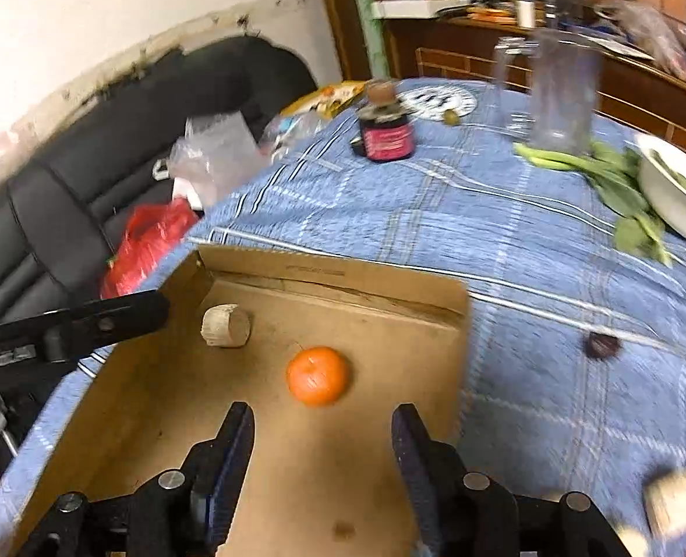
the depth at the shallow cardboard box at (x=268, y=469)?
Approx. 16.9 cm

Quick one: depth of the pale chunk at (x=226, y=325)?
Approx. 21.4 cm

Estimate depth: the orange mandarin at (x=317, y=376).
Approx. 18.1 cm

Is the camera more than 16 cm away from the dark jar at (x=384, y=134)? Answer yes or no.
Yes

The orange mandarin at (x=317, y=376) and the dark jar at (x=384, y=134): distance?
Approx. 26.6 cm

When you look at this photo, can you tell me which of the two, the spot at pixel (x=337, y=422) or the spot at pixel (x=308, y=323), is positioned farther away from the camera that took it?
The spot at pixel (x=308, y=323)

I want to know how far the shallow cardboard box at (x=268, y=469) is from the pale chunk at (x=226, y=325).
Approx. 9.2 cm

